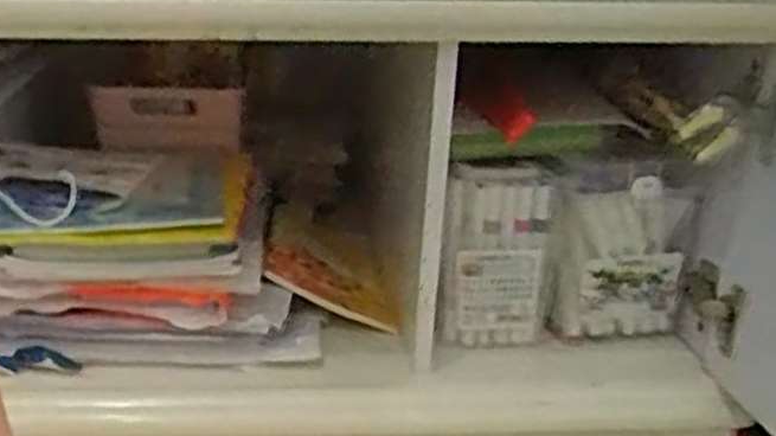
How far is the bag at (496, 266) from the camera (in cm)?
84.9
